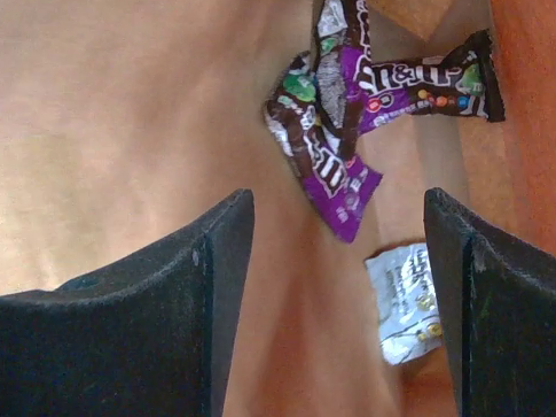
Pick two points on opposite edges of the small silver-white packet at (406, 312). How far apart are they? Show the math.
Actual size ≈ 8.7 cm
Edge pixels: (395, 248), (415, 359)
Size in pixels = √((415 - 395)² + (359 - 248)²) = 113 px
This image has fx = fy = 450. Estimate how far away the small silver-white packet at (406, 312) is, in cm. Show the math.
Distance = focal length · actual size / size in pixels = 450 · 8.7 / 113 = 34.6 cm
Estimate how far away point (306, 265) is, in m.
0.291
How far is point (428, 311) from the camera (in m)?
0.331
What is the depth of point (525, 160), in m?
0.299
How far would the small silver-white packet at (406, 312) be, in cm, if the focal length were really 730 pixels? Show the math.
Distance = focal length · actual size / size in pixels = 730 · 8.7 / 113 = 56.2 cm
